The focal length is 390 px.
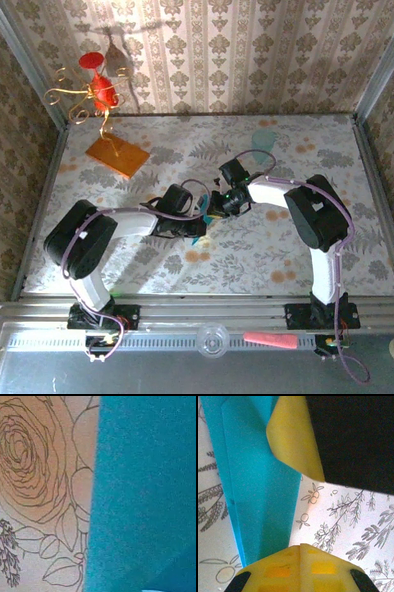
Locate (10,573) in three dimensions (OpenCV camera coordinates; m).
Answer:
(-0.027, 0.025, 0.125)

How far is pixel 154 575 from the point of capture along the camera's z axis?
0.081 m

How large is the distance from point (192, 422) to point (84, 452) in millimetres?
28

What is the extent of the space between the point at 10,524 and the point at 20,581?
0.75 inches

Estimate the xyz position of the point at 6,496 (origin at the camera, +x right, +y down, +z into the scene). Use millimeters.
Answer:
(-25, 1, 115)

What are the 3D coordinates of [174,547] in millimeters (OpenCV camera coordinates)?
(15, 11, 76)

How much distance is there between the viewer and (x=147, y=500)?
0.078m

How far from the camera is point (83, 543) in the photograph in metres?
0.096

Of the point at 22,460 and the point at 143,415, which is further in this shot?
the point at 22,460

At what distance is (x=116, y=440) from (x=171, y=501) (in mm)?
17

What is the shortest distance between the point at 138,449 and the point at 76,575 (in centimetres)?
4.1

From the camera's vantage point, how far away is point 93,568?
94 millimetres

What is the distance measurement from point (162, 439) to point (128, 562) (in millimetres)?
29

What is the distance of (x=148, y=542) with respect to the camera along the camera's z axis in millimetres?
80

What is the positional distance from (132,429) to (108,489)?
1.5 centimetres

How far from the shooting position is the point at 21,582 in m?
0.122

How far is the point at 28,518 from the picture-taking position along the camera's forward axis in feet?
0.361

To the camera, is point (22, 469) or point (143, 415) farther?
point (22, 469)

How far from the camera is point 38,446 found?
0.099 meters

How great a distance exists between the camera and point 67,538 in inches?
3.91
